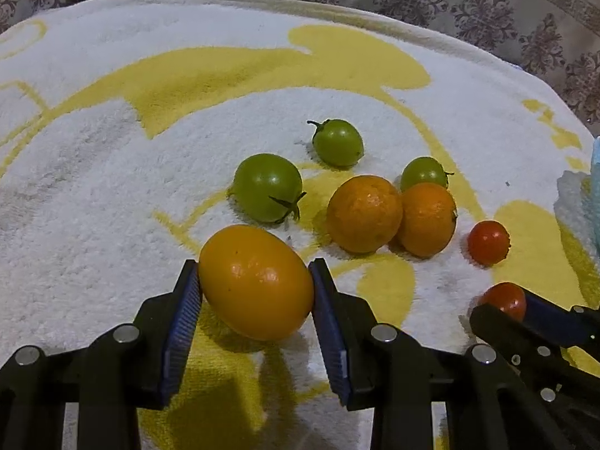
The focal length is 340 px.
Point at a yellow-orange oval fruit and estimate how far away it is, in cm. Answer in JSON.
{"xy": [256, 281], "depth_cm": 10.5}
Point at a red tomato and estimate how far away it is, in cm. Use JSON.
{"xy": [488, 239], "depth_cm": 16.3}
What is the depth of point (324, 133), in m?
0.202
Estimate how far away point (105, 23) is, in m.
0.297
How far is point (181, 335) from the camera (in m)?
0.088
